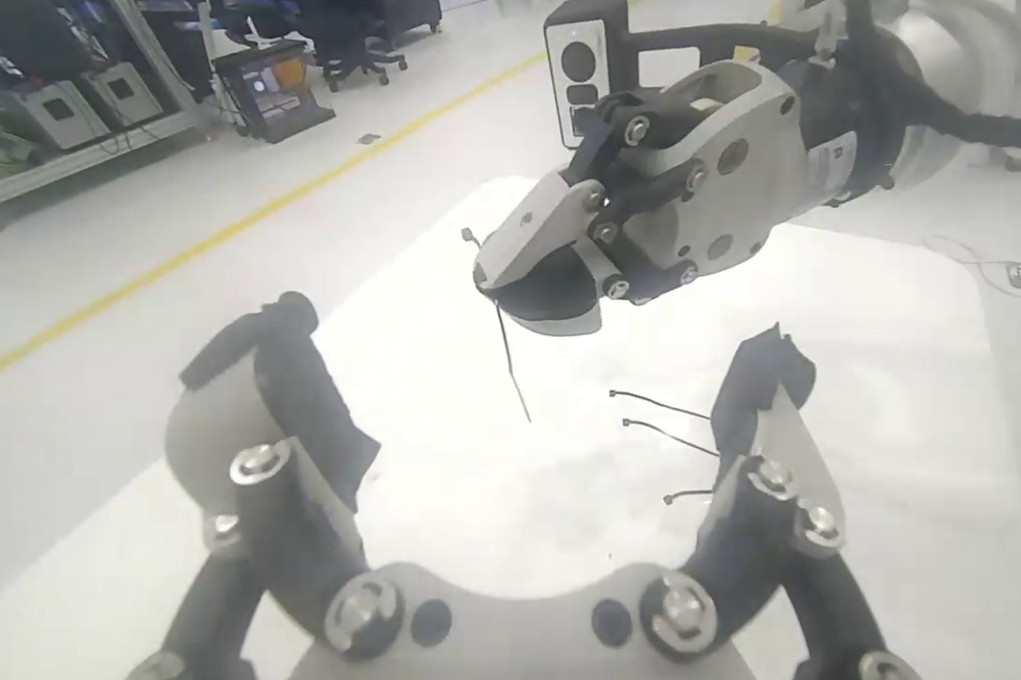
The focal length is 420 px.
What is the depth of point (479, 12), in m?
4.523
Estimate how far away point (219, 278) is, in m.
1.595
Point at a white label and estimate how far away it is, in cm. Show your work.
Location: (831, 161)
Endpoints: (808, 178), (854, 157)
Span in the image = sqrt((854 - 808)^2 + (178 - 157)^2) = 51 px
True span ≈ 1.8 cm
Distance from the camera = focal length * true span / span in the image = 420 * 1.8 / 51 = 14.8 cm
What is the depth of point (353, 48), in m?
3.182
